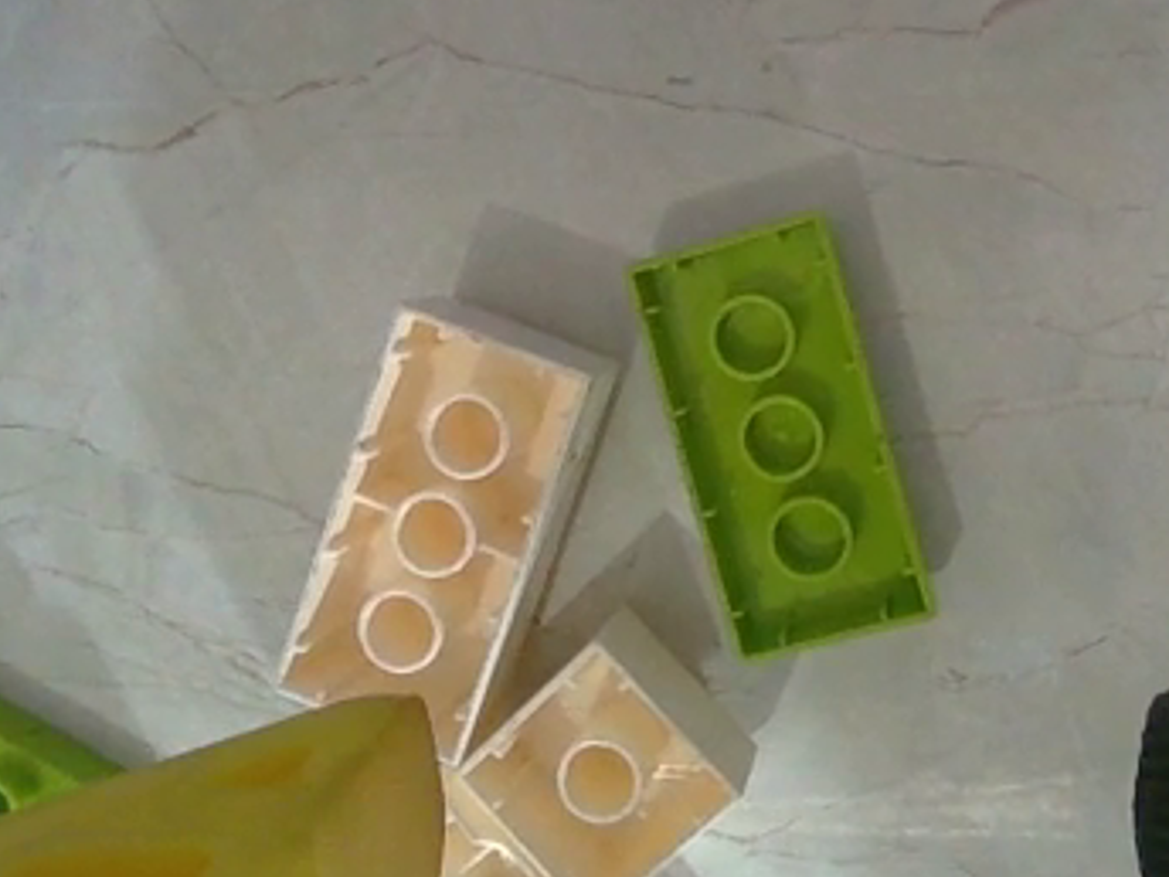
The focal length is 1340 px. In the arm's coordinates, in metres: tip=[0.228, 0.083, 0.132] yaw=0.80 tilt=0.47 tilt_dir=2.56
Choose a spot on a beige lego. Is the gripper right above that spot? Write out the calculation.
Beige lego: pixel (487, 409)
Spot straight below the gripper: (861, 494)
Error right in the image ≈ -0.056 m
Error up in the image ≈ 0.014 m
Image right, in the arm's axes = (cos(yaw), sin(yaw)) = (cos(0.80), sin(0.80)) = (0.697, 0.717)
Image up, in the arm's axes = (-sin(yaw), cos(yaw)) = (-0.717, 0.697)
Move = error right × image right + error up × image up = -0.056 × (0.697, 0.717) + 0.014 × (-0.717, 0.697) = (-0.049, -0.030) m
Goal = tip + move = (0.228, 0.083) + (-0.049, -0.030) = (0.179, 0.053) m
Distance to move = √((-0.049)² + (-0.030)²) = 0.057 m
Lined up (within 0.02 m)? 0.057 ≥ 0.02, so no
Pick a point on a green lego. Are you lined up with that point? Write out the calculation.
Green lego: pixel (752, 328)
Spot straight below the gripper: (861, 494)
Error right in the image ≈ -0.017 m
Error up in the image ≈ 0.026 m
Image right, in the arm's axes = (cos(yaw), sin(yaw)) = (cos(0.80), sin(0.80)) = (0.697, 0.717)
Image up, in the arm's axes = (-sin(yaw), cos(yaw)) = (-0.717, 0.697)
Move = error right × image right + error up × image up = -0.017 × (0.697, 0.717) + 0.026 × (-0.717, 0.697) = (-0.030, 0.006) m
Goal = tip + move = (0.228, 0.083) + (-0.030, 0.006) = (0.198, 0.089) m
Distance to move = √((-0.030)² + 0.006²) = 0.031 m
Lined up (within 0.02 m)? 0.031 ≥ 0.02, so no
